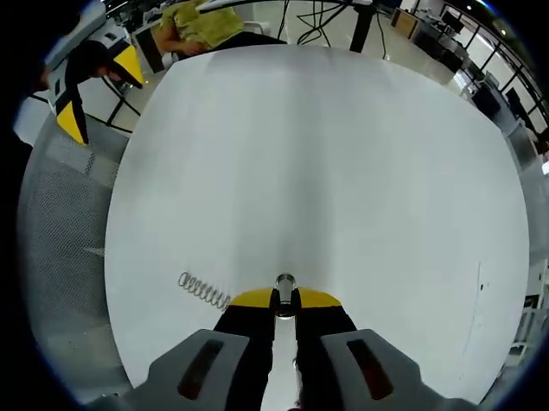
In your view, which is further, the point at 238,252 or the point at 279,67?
the point at 279,67

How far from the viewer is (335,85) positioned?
0.734 feet

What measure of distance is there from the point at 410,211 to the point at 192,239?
23.8 cm

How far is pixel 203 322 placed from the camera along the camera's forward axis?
14.5cm

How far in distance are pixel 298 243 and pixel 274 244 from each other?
0.022 meters

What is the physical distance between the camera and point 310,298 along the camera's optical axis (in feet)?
0.293

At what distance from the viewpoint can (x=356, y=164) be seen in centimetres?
18.5

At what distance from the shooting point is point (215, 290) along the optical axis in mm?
154

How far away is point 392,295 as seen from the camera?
144 mm

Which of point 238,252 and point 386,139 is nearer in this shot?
point 238,252

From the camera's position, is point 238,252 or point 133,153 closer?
point 238,252

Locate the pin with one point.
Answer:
(284, 293)

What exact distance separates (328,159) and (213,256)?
0.154m

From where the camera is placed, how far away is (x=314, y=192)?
0.177 m

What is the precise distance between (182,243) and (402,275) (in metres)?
0.232

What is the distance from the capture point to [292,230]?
0.550 feet

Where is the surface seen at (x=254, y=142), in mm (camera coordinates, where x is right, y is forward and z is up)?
(-23, 196, 71)

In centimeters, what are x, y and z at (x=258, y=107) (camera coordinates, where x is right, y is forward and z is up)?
(-2.1, 21.1, 12.6)
